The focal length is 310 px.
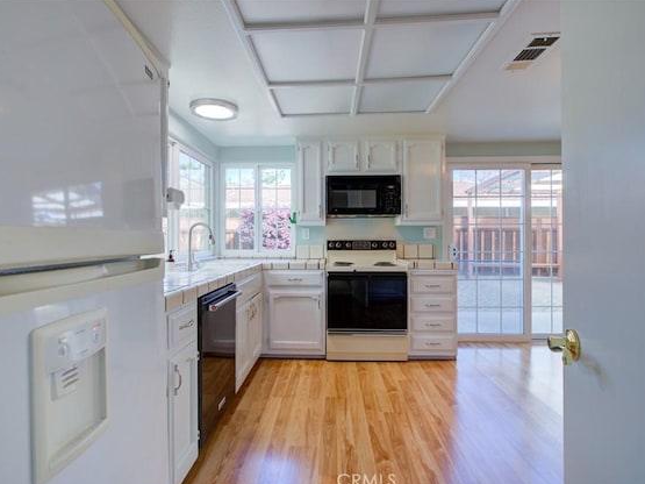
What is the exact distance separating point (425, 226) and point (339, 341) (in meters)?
1.58

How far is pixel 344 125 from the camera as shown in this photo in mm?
2851

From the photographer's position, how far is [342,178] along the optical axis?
3139mm

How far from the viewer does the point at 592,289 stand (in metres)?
0.62

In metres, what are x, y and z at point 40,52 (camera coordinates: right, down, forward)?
(-0.40, -0.27, 0.41)

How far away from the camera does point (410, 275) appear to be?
2935 millimetres

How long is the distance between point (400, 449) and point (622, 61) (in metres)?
1.81

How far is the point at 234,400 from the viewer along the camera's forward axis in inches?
82.0

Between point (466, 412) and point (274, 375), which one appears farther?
point (274, 375)

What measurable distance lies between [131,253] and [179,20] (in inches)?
53.1

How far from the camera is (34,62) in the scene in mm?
405

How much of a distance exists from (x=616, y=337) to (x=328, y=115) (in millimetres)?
2403

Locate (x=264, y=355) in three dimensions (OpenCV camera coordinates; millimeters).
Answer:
(-563, 1085, 2902)

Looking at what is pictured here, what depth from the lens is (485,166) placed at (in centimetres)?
348

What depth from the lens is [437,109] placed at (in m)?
2.55

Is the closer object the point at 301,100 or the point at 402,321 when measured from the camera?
the point at 301,100

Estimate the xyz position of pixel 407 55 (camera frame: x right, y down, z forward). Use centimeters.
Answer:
(46, -103, 171)

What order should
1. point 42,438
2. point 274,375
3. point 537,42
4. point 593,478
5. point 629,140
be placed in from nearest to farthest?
point 42,438
point 629,140
point 593,478
point 537,42
point 274,375

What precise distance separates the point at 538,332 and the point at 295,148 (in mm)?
3355

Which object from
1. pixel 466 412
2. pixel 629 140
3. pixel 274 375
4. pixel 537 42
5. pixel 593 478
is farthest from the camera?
pixel 274 375

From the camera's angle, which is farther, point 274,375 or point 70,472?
point 274,375

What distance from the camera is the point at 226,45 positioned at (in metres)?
1.61

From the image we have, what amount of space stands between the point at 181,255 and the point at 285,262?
0.92m
